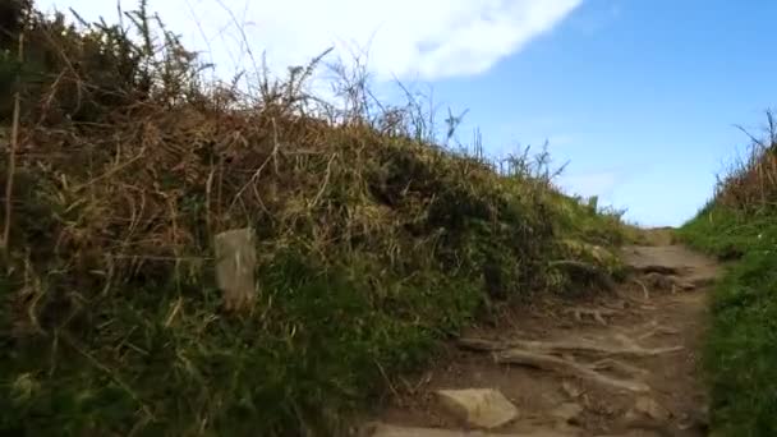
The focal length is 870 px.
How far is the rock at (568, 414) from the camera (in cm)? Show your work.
Edge pixels: (550, 412), (582, 412)
Real size ≈ 17.1 cm
Size in the image = 582 − 550 = 32 px
Distance = focal length × real size / size in the image = 870 × 17.1 / 32 = 464.9 cm
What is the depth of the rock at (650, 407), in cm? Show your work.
Edge pixels: (631, 408), (670, 414)
Real size ≈ 21.3 cm
Size in the image = √((670 − 631)² + (414 − 408)²) = 39 px
Distance = focal length × real size / size in the image = 870 × 21.3 / 39 = 475.2 cm
